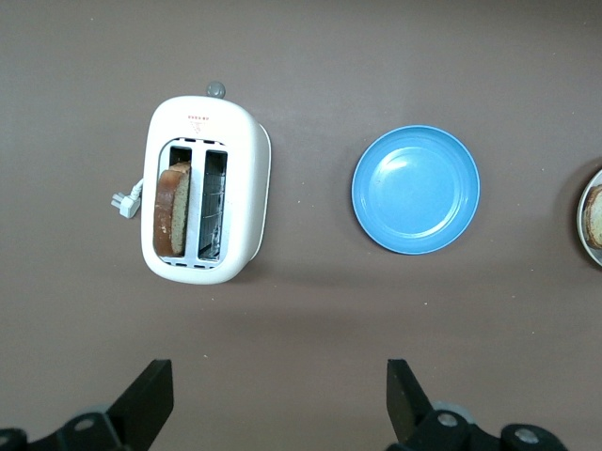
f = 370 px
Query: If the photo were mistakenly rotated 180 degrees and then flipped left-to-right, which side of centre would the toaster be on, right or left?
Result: left
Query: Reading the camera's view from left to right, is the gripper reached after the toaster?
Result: yes
